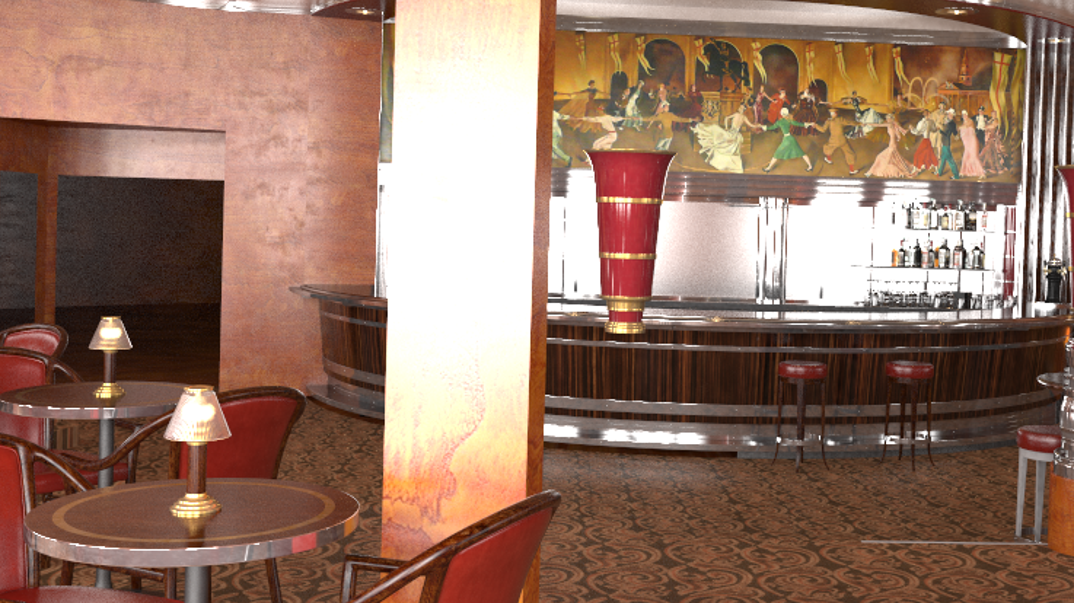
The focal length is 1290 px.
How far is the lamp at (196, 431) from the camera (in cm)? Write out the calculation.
Edge pixels: (196, 385), (196, 518)
Physical span ≈ 27.0 cm
Apparent span = 518 - 385 = 133 px
Depth = focal length * physical span / apparent span = 1290 * 27.0 / 133 = 261.9 cm
